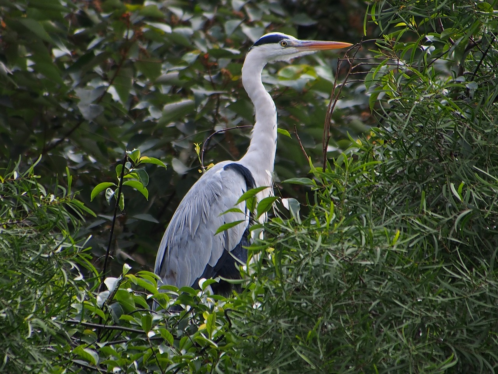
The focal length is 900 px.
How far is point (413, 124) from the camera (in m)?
1.557
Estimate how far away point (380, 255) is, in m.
1.432
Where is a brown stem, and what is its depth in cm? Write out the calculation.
Position in the image: (335, 100)
Opposite edges: (323, 170), (355, 44)
Size in the image = √((355 − 323)² + (170 − 44)²) = 130 px
Real size ≈ 25.8 cm
Distance = focal length × real size / size in the image = 900 × 25.8 / 130 = 178.6 cm
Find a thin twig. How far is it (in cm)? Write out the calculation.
Position in the image: (113, 223)
Opposite edges: (99, 291), (126, 154)
Size in the image = √((126 − 99)² + (291 − 154)²) = 140 px
Real size ≈ 26.6 cm
Distance = focal length × real size / size in the image = 900 × 26.6 / 140 = 171.0 cm
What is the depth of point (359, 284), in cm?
144.4
